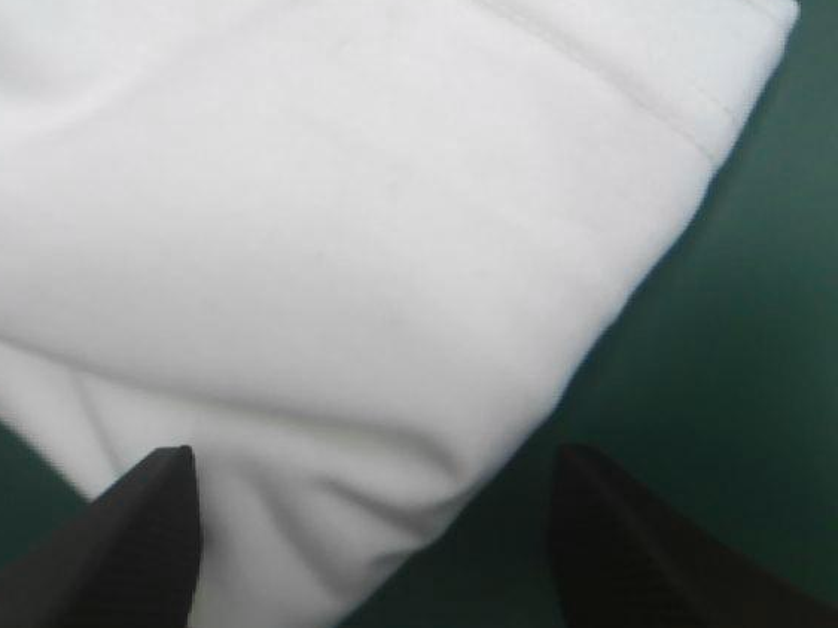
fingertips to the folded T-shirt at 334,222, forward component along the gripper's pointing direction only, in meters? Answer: 0.021 m ahead.
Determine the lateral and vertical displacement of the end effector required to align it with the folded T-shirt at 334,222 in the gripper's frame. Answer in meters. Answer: The gripper should go 0.006 m left and 0.042 m up.
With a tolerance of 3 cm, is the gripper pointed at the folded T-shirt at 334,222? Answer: No
